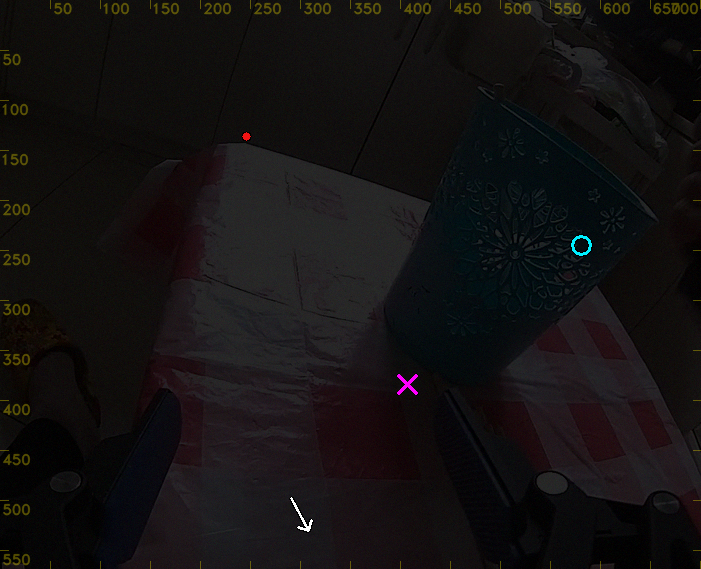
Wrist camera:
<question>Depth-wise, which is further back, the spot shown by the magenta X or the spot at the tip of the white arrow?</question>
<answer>spot shown by the magenta X</answer>
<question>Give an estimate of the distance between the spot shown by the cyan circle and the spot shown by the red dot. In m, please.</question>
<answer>1.013</answer>
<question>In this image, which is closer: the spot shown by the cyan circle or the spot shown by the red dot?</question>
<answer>spot shown by the cyan circle</answer>
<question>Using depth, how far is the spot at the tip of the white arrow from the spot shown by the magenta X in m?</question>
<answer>0.117</answer>
